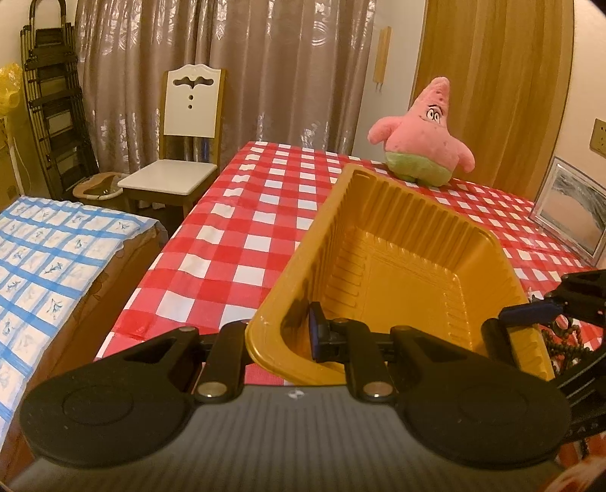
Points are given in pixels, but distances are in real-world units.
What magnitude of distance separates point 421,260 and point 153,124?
1.644 m

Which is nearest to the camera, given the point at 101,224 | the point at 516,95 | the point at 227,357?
the point at 227,357

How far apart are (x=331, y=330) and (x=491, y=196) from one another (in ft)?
2.298

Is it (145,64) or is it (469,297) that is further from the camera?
(145,64)

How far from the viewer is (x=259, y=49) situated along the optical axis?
1204mm

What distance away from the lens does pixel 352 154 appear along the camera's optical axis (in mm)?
1449

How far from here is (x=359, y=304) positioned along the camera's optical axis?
0.232m

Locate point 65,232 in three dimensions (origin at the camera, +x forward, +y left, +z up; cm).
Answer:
(68.7, 74.3, 2.2)

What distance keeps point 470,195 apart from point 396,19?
2.010 feet

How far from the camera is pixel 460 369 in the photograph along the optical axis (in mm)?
60

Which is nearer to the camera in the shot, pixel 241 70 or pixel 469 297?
pixel 469 297

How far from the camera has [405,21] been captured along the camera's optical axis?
57.4cm

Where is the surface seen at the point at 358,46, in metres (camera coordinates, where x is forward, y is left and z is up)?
(1.153, -0.313, 0.970)

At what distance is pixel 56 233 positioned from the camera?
26.63 inches

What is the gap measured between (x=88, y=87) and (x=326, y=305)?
2106 millimetres

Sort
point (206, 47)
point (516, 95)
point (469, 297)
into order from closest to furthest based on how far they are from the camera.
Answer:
point (469, 297)
point (516, 95)
point (206, 47)

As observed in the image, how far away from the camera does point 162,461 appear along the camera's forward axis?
35mm

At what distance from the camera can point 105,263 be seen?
61.3 centimetres

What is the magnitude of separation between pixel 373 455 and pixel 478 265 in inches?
12.01

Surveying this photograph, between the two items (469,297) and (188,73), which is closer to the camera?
(469,297)

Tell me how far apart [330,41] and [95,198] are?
1.504 m

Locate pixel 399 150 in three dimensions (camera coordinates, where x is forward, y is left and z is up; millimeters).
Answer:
(529, -211, 182)

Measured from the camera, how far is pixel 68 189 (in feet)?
4.552
